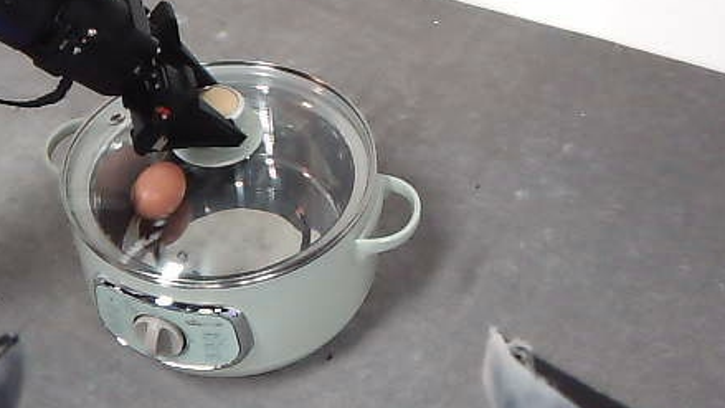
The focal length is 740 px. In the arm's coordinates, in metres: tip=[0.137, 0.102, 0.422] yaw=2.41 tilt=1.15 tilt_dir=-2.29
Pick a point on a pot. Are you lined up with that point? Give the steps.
Pot: pixel (235, 286)
Where the gripper would land, going straight down: below the picture
Gap right in the picture: about -0.028 m
Gap up in the picture: about 0.232 m
Picture right, in the arm's axes = (cos(yaw), sin(yaw)) = (cos(2.41), sin(2.41)) = (-0.744, 0.668)
Picture up, in the arm's axes = (-sin(yaw), cos(yaw)) = (-0.668, -0.744)
Move = gap right * picture right + gap up * picture up = -0.028 * (-0.744, 0.668) + 0.232 * (-0.668, -0.744) = (-0.134, -0.191) m
Goal = tip + move = (0.137, 0.102) + (-0.134, -0.191) = (0.003, -0.089) m
Length of the move = sqrt((-0.134)^2 + (-0.191)^2) = 0.233 m
Lined up (within 0.02 m)? 0.233 >= 0.02, so no
